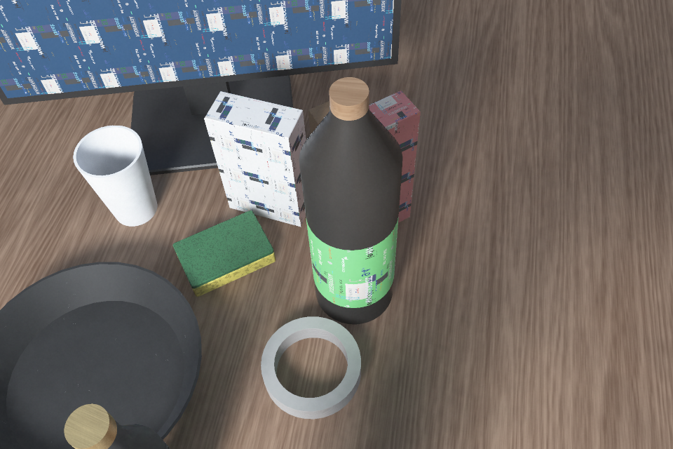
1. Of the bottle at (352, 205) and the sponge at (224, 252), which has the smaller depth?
bottle
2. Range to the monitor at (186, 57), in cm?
81.0
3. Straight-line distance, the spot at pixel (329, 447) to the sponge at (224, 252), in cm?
24.6
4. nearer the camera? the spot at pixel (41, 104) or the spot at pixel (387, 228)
spot at pixel (387, 228)
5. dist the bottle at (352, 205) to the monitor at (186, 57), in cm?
37.6
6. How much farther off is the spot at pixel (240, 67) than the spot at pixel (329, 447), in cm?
17.2
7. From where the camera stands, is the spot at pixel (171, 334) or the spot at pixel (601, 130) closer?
spot at pixel (171, 334)
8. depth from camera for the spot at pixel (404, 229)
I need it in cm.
80.3
